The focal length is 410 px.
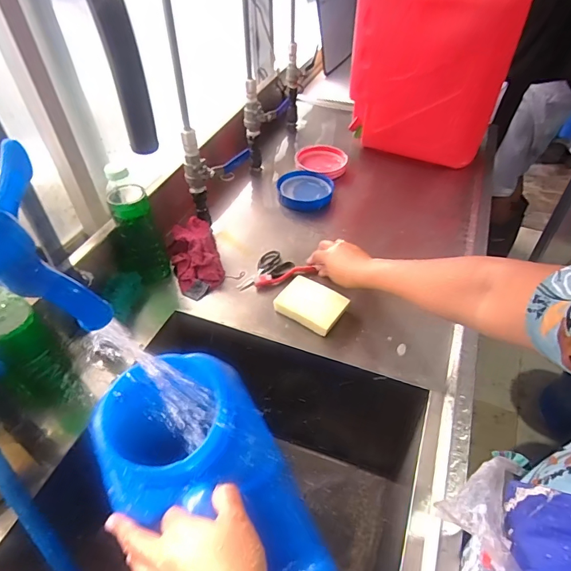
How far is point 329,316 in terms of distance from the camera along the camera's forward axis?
64.6 cm

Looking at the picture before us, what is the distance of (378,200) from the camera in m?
0.875

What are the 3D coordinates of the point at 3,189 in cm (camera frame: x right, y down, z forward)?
(-15.0, -5.1, 22.7)

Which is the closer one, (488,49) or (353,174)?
(488,49)

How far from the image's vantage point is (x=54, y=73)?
2.014ft

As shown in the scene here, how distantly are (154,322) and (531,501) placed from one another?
0.658m

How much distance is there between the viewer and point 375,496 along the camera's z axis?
791 millimetres

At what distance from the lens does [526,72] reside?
1232mm

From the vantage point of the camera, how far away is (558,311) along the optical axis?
328mm

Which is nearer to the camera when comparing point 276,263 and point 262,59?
point 276,263

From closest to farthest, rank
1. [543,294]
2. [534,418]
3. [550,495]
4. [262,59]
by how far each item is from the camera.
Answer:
[550,495] → [543,294] → [262,59] → [534,418]

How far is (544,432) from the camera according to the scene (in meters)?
1.385

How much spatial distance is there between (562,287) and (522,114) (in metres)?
1.250

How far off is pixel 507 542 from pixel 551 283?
206 mm

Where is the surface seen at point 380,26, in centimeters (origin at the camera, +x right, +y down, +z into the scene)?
(19.1, -51.6, 84.2)

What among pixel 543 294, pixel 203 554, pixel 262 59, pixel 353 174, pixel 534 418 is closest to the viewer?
pixel 203 554

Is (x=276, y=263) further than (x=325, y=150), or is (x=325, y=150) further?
(x=325, y=150)

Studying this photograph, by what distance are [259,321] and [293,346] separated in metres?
0.076

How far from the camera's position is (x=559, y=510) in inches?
9.66

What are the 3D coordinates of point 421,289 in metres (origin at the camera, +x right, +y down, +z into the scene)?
(0.174, 0.005, 0.522)

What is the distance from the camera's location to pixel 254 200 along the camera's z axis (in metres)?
1.023

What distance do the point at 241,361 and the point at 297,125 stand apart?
666 mm

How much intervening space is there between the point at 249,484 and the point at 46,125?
1.980 feet
